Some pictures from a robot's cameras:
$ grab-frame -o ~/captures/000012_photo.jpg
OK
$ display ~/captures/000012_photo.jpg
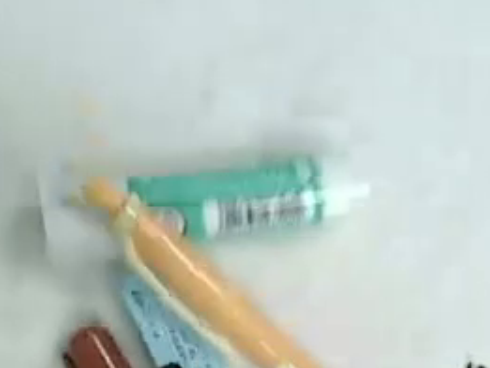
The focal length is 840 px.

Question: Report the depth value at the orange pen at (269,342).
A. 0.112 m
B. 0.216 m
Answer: B. 0.216 m

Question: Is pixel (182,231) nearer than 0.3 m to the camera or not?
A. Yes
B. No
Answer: A. Yes

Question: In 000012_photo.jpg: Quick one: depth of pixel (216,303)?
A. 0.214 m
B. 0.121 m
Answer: A. 0.214 m

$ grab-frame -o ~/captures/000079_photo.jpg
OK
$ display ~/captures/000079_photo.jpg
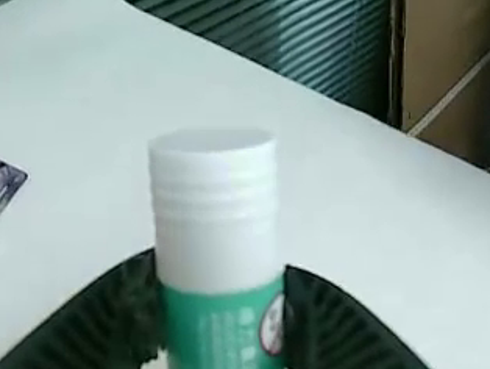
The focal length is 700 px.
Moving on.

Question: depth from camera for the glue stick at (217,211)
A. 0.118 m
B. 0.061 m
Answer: A. 0.118 m

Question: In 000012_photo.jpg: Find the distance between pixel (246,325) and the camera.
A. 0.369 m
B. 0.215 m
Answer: B. 0.215 m

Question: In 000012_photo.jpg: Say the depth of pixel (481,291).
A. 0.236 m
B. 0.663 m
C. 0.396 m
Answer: A. 0.236 m

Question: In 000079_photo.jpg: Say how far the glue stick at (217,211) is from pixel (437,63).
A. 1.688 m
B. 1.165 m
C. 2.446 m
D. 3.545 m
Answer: B. 1.165 m

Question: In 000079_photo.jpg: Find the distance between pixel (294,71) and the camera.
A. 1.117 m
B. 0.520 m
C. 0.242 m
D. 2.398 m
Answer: A. 1.117 m

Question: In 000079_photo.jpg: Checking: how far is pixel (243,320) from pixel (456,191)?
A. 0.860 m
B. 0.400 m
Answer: B. 0.400 m

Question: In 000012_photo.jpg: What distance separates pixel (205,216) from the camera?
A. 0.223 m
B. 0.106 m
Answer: A. 0.223 m

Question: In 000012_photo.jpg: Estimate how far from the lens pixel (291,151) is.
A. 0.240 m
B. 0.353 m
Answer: A. 0.240 m

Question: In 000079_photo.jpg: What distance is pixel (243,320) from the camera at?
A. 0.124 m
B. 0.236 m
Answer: A. 0.124 m

